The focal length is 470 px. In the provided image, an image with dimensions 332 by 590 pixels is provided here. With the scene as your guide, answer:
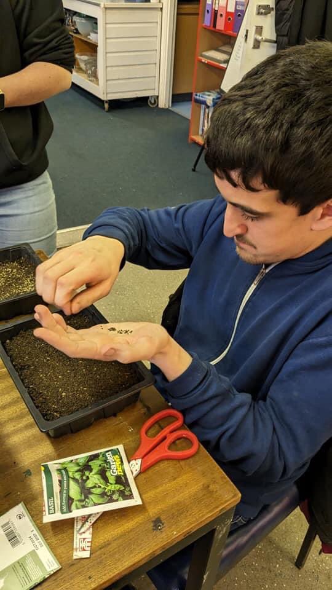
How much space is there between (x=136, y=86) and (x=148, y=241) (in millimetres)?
3451

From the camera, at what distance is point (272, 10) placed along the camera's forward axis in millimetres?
2598

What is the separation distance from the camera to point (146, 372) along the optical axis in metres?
0.73

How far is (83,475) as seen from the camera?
0.62 meters

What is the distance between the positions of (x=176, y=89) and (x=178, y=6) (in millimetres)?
674

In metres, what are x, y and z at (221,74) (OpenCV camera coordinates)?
(0.41, -1.61, 3.44)

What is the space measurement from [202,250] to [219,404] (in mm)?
381

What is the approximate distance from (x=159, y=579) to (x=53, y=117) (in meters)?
3.74

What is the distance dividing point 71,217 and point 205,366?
6.89 feet

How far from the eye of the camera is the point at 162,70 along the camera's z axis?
408 centimetres

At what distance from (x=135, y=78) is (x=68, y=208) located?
1909mm

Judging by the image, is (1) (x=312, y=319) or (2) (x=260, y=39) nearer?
(1) (x=312, y=319)

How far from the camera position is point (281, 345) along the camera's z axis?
0.79m

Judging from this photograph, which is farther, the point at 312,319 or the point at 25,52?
the point at 25,52

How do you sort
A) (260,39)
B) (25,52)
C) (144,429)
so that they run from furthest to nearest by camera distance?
(260,39), (25,52), (144,429)

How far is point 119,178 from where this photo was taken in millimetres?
3062

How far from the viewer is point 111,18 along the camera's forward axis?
3.62m

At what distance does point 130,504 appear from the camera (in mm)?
589

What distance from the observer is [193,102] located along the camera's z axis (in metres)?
3.45

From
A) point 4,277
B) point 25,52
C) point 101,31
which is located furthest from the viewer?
point 101,31

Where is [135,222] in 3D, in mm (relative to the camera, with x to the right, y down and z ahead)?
(-67, -159, 1032)

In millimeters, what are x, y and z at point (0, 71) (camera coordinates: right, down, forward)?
(-412, -557, 1177)

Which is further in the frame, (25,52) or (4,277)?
(25,52)
